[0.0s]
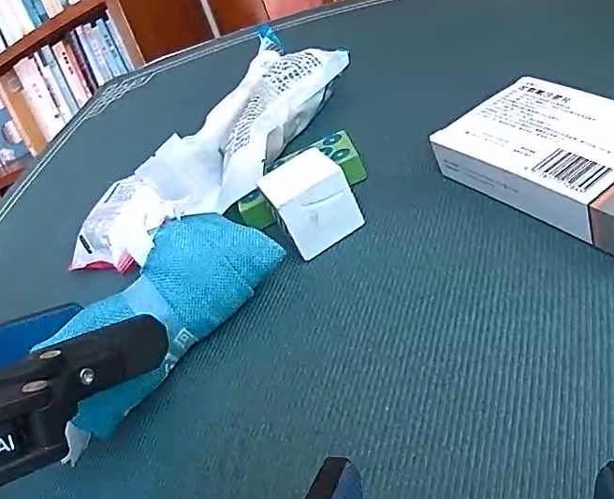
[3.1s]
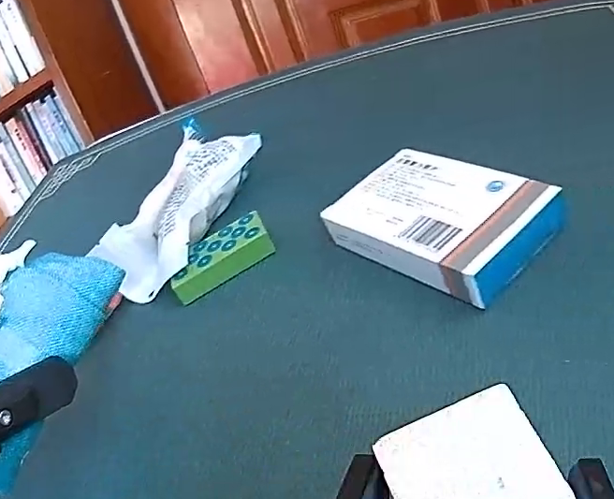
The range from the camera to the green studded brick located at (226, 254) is 31 cm.
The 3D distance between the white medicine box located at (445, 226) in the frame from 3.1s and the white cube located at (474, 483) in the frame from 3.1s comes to 15 cm.
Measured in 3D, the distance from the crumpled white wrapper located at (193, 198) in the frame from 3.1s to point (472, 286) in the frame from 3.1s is 19 cm.
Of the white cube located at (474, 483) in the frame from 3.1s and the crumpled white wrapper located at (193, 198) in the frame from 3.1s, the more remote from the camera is the crumpled white wrapper.
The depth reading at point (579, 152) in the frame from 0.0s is 19 cm.
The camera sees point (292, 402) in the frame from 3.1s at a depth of 23 cm.
